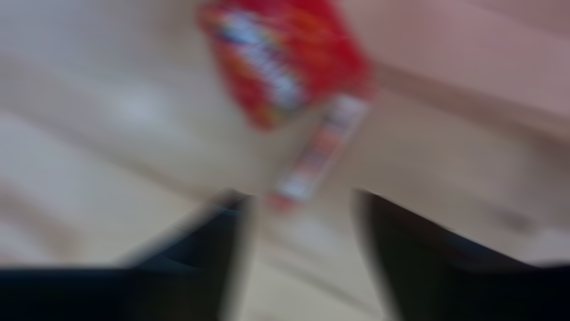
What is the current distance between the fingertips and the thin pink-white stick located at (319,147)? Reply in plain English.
About 0.065 m.
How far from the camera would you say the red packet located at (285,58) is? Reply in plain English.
That's 0.163 m.
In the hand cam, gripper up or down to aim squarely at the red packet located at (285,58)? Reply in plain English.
Up, in the camera frame.
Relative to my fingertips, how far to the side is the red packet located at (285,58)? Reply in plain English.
Roughly 0.010 m left.
